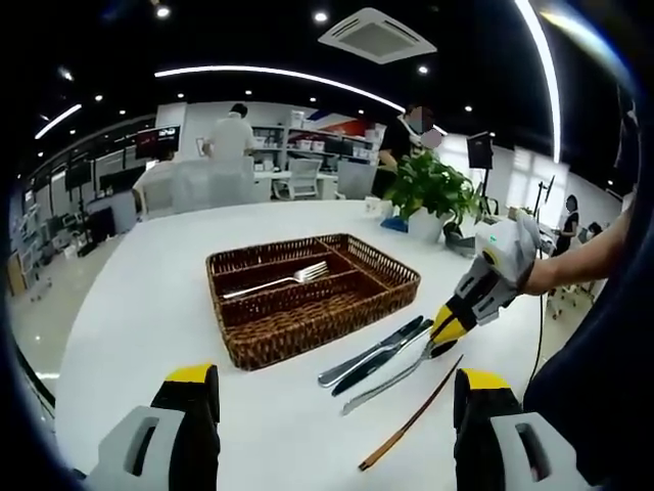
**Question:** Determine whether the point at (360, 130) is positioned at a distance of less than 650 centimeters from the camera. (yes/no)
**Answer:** Yes.

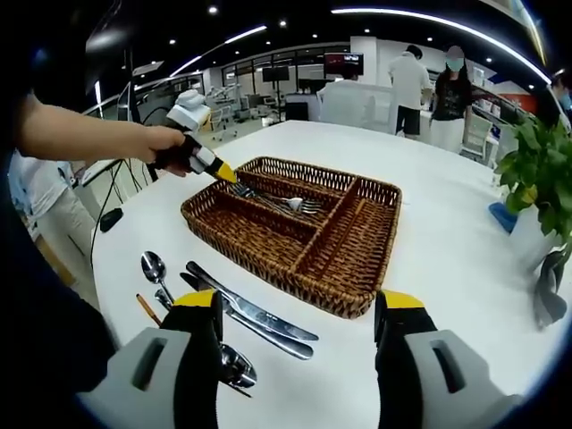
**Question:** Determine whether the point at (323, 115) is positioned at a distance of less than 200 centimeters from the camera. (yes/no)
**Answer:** Yes.

